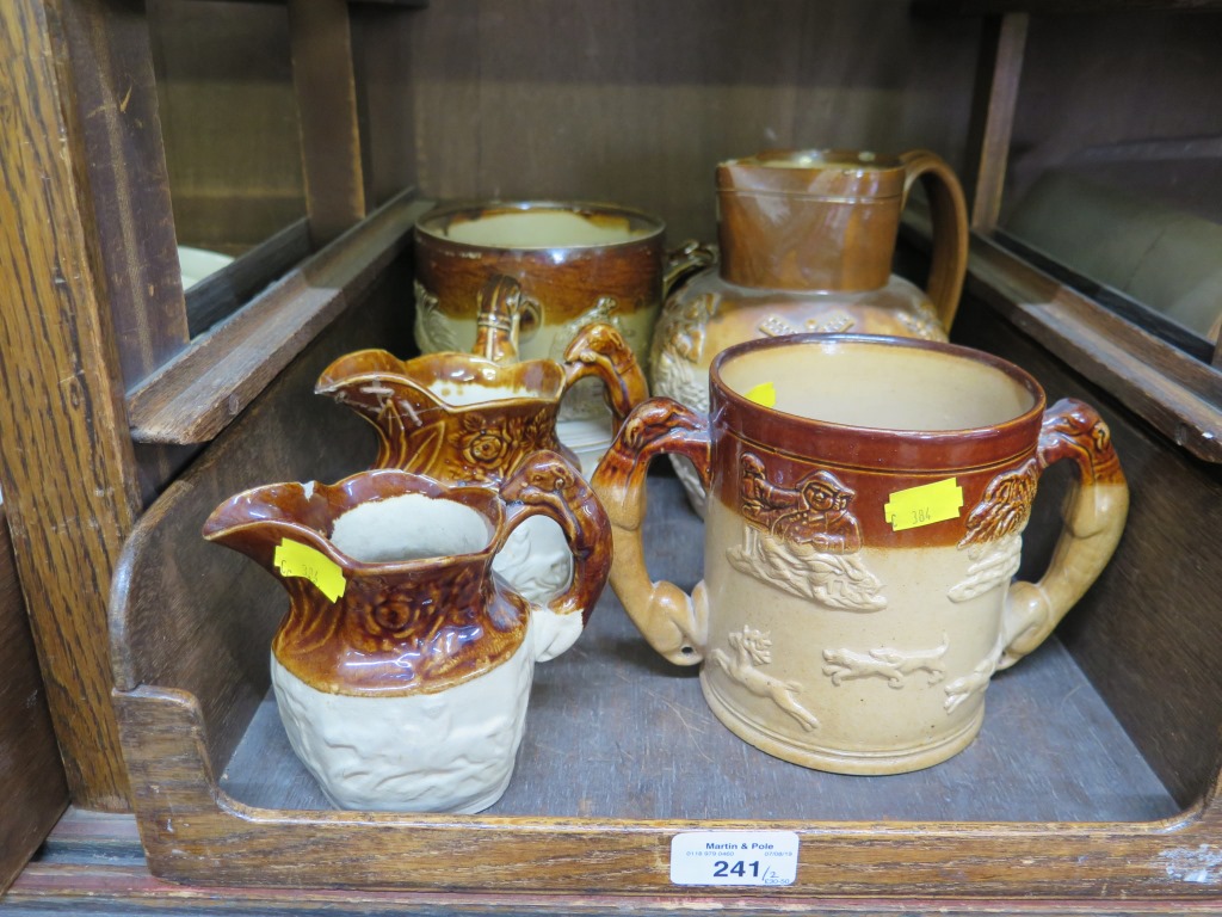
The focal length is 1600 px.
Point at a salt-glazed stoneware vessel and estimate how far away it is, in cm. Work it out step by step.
Location: (861, 540)
Opposite edges: (629, 609), (1117, 462)
Apparent size = sqrt((1117 - 629)^2 + (609 - 462)^2) = 510 px
Actual size ≈ 22.5 cm
Distance from the camera = focal length * actual size / apparent size = 1600 * 22.5 / 510 = 70.6 cm
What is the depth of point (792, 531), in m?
0.681
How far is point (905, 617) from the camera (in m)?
0.685
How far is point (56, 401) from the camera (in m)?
0.630
